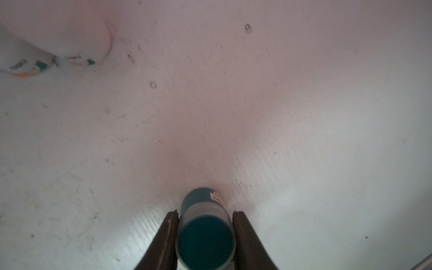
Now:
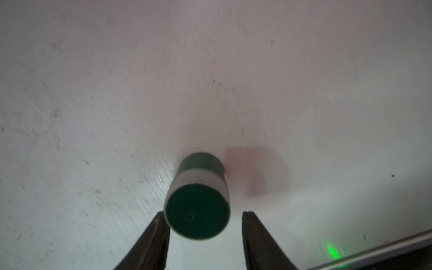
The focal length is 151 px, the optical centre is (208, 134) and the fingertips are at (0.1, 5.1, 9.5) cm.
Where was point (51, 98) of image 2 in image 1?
[94, 202]
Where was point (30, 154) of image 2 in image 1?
[56, 259]
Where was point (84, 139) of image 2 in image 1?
[120, 237]
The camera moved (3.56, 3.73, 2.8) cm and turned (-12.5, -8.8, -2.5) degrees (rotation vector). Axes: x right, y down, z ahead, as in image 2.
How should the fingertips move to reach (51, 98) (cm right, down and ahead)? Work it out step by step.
Same point in image 1: (94, 202)
Lens distortion: small
Without the rotation = (94, 202) rotated by (12.5, 8.8, 2.5) degrees = (131, 157)
Shift in x = 131 − 51 = 80 px
Pixels from centre = 131 − 208 = -77 px
Depth = (focal length × move right − pixels from centre × move ahead) ÷ shift = (151 × 3.56 − (-77) × 2.8) ÷ 80 = (537.56 − (-215.6)) ÷ 80 = 753.16 ÷ 80 = 9.4 cm
Right of the camera = (x − centre x) × depth ÷ focal length = (51 − 208) × 9.4 ÷ 151 = -9.8 cm
Down from the camera = (y − centre y) × depth ÷ focal length = (98 − 134) × 9.4 ÷ 151 = -2.2 cm
From the fingertips = (right, down, depth) − fingertips = (-9.8, -2.2, 9.4) − (0.1, 5.1, 9.5) = (-9.9, -7.3, -0.1) cm
Between the fingers? no
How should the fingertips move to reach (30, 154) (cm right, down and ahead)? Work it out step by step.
Same point in image 1: (56, 259)
Lens distortion: small
Without the rotation = (56, 259) rotated by (12.5, 8.8, 2.5) degrees = (108, 196)
Shift in x = 108 − 30 = 78 px
Pixels from centre = 108 − 208 = -100 px
Depth = (focal length × move right − pixels from centre × move ahead) ÷ shift = (151 × 3.56 − (-100) × 2.8) ÷ 78 = (537.56 − (-280)) ÷ 78 = 817.56 ÷ 78 = 10.5 cm
Right of the camera = (x − centre x) × depth ÷ focal length = (30 − 208) × 10.5 ÷ 151 = -12.4 cm
Down from the camera = (y − centre y) × depth ÷ focal length = (154 − 134) × 10.5 ÷ 151 = 1.4 cm
From the fingertips = (right, down, depth) − fingertips = (-12.4, 1.4, 10.5) − (0.1, 5.1, 9.5) = (-12.5, -3.7, 1.0) cm
Between the fingers? no
